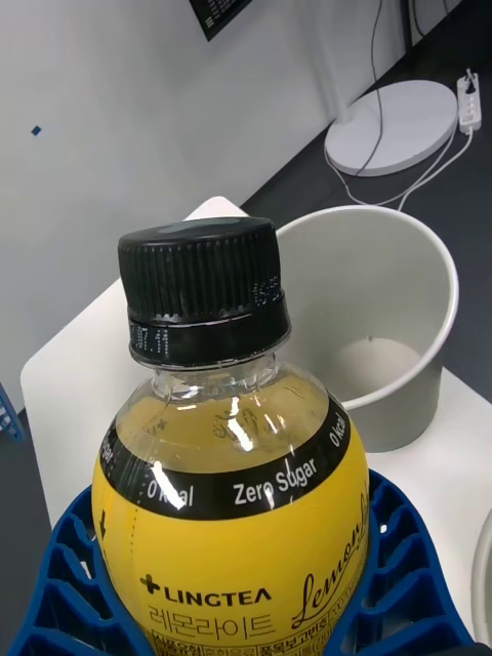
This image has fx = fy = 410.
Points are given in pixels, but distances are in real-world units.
What's the spatial distance between point (x=283, y=129) and point (x=228, y=612)?
About 206.3 centimeters.

How far is point (x=279, y=609) from me, looking through this camera?
About 8.3 centimeters.

Roughly how far is point (x=401, y=456) from the plastic bottle at (x=231, y=493) in the actual scene?
About 44.5 centimeters.

Determine whether the plastic bottle at (x=231, y=493) or point (x=401, y=456) is closer to the camera.
The plastic bottle at (x=231, y=493).

distance camera point (x=145, y=165)
About 161.7 centimeters.

How far do you reckon point (x=290, y=47) is from point (x=78, y=127)?
About 93.5 centimeters.

Between point (x=145, y=165) and point (x=279, y=609), what's the distance?
About 174.4 centimeters.

Range to point (x=228, y=612)?
About 8.1 centimeters.

